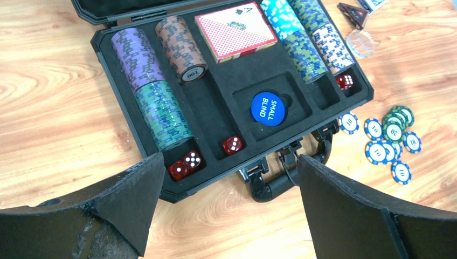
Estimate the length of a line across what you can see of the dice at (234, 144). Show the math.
Actual span ≈ 2.1 cm
Endpoints: (224, 149), (241, 141)
Span in pixels = sqrt((241 - 224)^2 + (149 - 141)^2) = 19 px
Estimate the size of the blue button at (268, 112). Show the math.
Actual span ≈ 4.6 cm
Endpoints: (268, 92), (268, 125)
Span in pixels = 125 - 92 = 33 px
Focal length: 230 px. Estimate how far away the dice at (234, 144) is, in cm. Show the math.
Distance from the camera = focal length * actual span / span in pixels = 230 * 2.1 / 19 = 25.4 cm
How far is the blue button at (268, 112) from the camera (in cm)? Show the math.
Distance from the camera = focal length * actual span / span in pixels = 230 * 4.6 / 33 = 32.1 cm
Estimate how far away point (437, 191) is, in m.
0.397
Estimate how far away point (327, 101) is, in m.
0.340
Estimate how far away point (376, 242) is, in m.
0.070
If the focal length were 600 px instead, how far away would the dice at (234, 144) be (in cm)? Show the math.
Distance from the camera = focal length * actual span / span in pixels = 600 * 2.1 / 19 = 66.3 cm
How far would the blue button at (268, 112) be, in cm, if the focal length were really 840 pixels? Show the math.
Distance from the camera = focal length * actual span / span in pixels = 840 * 4.6 / 33 = 117.1 cm
